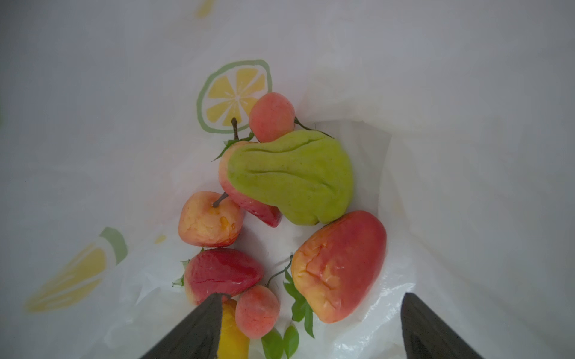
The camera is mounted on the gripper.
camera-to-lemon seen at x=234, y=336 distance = 0.159 m
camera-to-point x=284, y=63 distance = 0.195 m
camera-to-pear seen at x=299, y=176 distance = 0.128 m
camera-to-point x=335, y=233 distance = 0.133 m
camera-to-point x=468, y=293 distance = 0.129 m
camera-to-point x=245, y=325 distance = 0.156 m
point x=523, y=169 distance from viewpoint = 0.120 m
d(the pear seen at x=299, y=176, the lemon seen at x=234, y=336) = 0.132 m
